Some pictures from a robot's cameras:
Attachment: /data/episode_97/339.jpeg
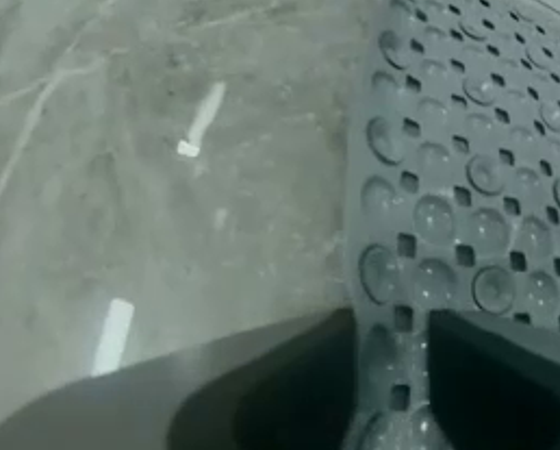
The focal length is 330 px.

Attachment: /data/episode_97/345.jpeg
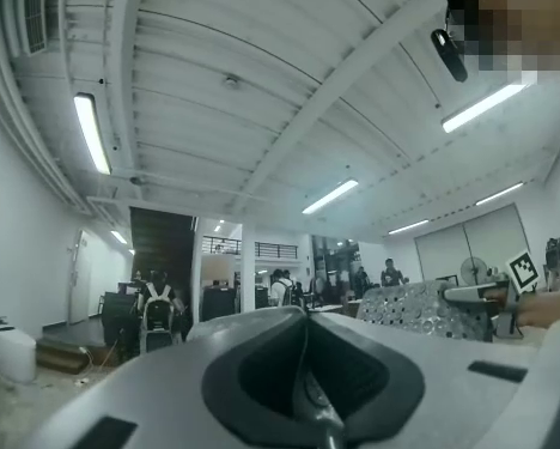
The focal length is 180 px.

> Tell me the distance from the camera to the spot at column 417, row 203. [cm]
roughly 361 cm
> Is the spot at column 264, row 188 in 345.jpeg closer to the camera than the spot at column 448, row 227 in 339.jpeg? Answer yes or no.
no
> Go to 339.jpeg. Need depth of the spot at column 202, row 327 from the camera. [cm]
roughly 13 cm
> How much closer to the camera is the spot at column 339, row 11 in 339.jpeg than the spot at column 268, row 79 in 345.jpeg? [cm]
118 cm
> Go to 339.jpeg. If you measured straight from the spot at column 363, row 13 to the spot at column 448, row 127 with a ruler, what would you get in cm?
roughly 10 cm
